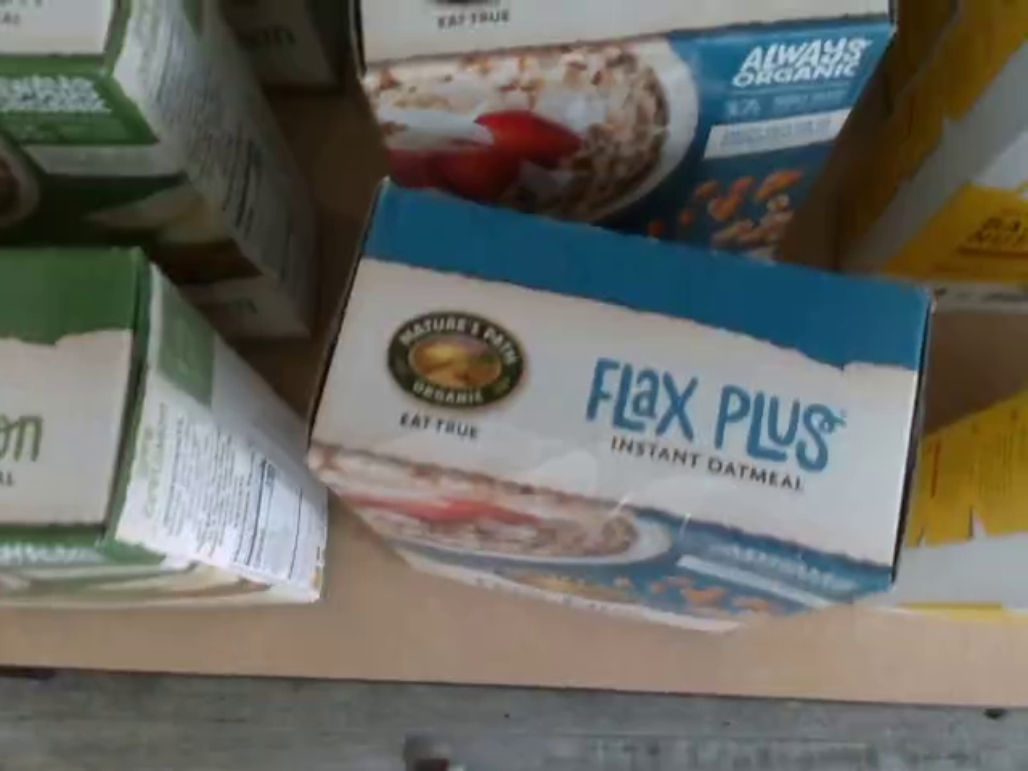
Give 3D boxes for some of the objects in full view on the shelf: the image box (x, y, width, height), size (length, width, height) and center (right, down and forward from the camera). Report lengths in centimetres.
- blue white oatmeal box: [310, 183, 620, 447]; [12.0, 7.6, 20.6]; [2.3, 2.8, 30.0] cm

